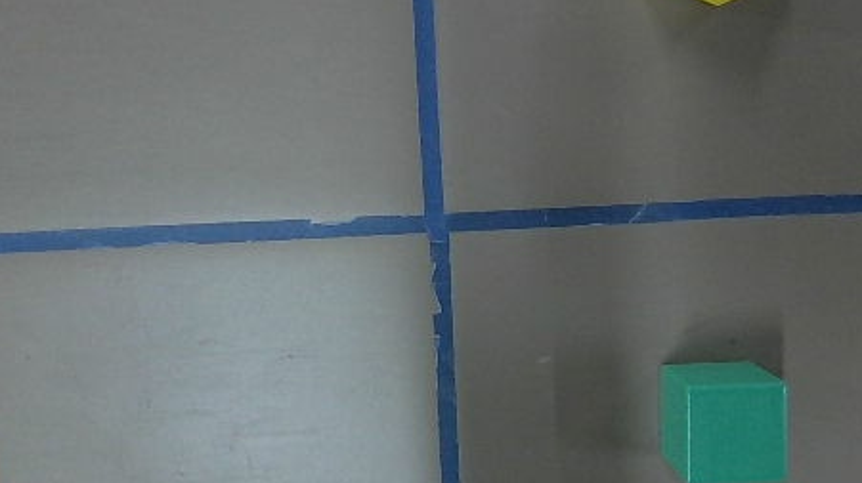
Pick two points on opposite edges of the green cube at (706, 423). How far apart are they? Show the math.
Physical span ≈ 6.0 cm
Edges: (662, 423), (786, 423)
Span in the image = 786 - 662 = 124 px
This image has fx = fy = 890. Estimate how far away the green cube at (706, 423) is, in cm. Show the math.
Distance from the camera = focal length × physical span / span in the image = 890 × 6.0 / 124 = 43.1 cm
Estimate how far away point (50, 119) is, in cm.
42.6
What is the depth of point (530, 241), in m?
0.449
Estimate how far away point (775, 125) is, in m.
0.448
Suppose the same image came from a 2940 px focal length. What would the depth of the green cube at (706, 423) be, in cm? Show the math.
Distance from the camera = focal length × physical span / span in the image = 2940 × 6.0 / 124 = 142.3 cm
